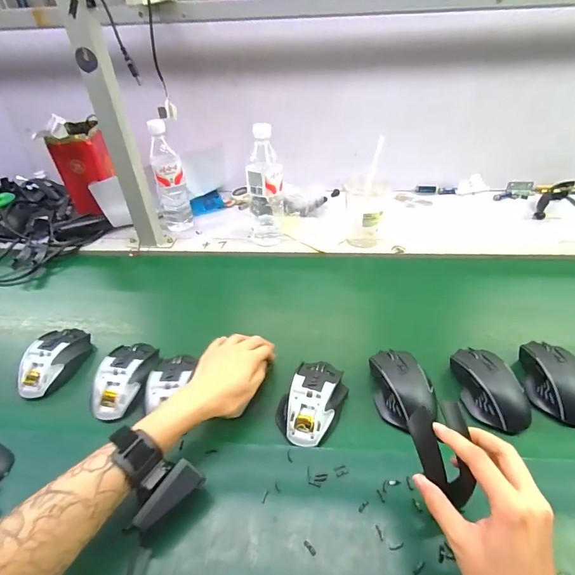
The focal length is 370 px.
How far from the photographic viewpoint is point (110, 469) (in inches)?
13.22

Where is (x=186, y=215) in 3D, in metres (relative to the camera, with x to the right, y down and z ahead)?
(-0.223, -0.159, 0.824)

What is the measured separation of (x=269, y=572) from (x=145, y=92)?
75.2cm

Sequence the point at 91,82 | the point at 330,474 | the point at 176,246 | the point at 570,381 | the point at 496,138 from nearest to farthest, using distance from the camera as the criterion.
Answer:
the point at 330,474 < the point at 570,381 < the point at 91,82 < the point at 176,246 < the point at 496,138

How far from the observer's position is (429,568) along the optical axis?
334 mm

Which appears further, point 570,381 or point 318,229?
point 318,229

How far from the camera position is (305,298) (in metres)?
0.956

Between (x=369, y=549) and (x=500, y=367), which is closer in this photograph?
(x=369, y=549)

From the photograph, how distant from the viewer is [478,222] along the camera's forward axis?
2.650ft

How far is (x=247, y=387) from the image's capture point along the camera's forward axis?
1.430ft

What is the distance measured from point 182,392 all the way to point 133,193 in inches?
17.47

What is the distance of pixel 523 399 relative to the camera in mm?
445

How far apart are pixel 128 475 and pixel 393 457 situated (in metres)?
0.276

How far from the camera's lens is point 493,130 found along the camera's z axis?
85.6cm

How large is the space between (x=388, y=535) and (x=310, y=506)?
0.079m

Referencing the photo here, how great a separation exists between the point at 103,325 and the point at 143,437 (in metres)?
0.314

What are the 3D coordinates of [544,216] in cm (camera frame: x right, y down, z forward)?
(55.6, -15.3, 80.4)

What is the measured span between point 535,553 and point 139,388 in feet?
1.423

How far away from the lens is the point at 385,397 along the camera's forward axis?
1.539 ft

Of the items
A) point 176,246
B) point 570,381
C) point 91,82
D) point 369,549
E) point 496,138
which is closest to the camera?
point 369,549

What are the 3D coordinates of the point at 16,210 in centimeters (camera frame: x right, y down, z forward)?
(-60.9, -17.3, 83.5)

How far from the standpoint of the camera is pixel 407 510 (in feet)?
1.224

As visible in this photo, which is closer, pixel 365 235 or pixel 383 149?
pixel 365 235
